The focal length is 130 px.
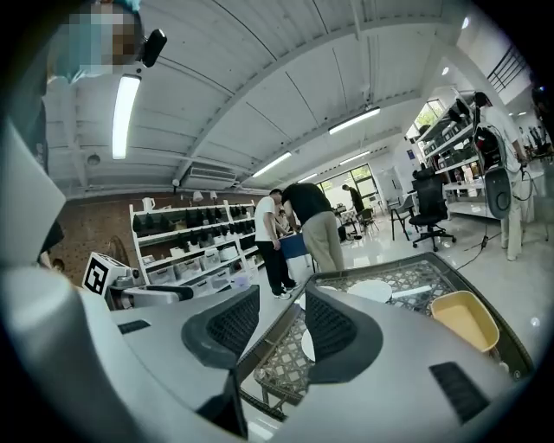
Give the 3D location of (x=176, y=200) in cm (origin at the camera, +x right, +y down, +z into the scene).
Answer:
(-211.2, -43.8, 222.9)

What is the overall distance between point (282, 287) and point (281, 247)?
58.4cm

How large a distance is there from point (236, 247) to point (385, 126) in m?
5.537

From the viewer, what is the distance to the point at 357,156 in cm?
407.4

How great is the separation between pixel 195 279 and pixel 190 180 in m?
2.099

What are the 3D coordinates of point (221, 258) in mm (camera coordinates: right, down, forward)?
(-1247, 778, 2582)

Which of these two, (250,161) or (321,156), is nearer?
(250,161)

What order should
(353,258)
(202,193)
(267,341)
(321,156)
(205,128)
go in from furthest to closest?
(321,156) > (202,193) > (353,258) > (205,128) > (267,341)

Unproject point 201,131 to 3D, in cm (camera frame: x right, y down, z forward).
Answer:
(-133.2, -152.6, 175.4)

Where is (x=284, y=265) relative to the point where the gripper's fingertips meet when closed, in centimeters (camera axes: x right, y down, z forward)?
(7.2, 57.2, 171.0)

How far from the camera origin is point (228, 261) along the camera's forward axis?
261.6 centimetres

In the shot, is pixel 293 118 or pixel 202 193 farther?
pixel 202 193

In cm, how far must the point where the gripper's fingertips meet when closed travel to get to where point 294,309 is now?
46.2

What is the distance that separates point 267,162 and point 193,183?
6.535 feet

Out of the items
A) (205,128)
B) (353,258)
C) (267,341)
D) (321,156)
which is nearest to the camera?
(267,341)

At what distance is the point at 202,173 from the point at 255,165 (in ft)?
5.125

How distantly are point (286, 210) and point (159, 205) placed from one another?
2.814 meters

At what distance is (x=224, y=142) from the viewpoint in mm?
2262

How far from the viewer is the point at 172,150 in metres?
1.824

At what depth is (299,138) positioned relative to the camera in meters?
2.865

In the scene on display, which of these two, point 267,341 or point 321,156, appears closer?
point 267,341

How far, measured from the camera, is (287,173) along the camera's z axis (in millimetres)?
4912

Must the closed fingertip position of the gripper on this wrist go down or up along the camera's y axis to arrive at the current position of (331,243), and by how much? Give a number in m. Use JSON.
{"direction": "down", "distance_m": 0.182}

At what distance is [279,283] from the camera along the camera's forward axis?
1665 mm

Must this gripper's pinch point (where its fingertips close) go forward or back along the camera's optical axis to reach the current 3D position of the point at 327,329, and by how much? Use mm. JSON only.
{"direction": "back", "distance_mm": 50}

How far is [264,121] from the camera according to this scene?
2.062m

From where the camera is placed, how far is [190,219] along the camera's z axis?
2232 millimetres
